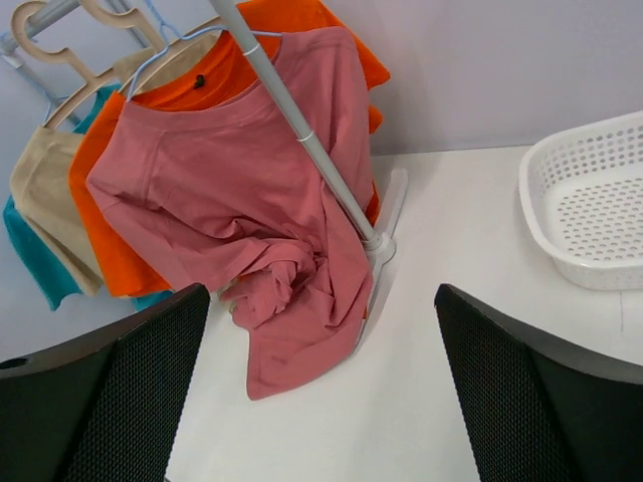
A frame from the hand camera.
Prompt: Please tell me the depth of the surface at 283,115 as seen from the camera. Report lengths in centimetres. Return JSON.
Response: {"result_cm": 48.8}

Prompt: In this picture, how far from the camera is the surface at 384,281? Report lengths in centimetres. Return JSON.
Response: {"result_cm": 62.1}

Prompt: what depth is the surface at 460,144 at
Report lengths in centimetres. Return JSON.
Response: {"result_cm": 75.8}

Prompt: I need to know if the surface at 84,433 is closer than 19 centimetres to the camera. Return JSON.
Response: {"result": true}

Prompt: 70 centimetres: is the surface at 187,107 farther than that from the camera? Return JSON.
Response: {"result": false}

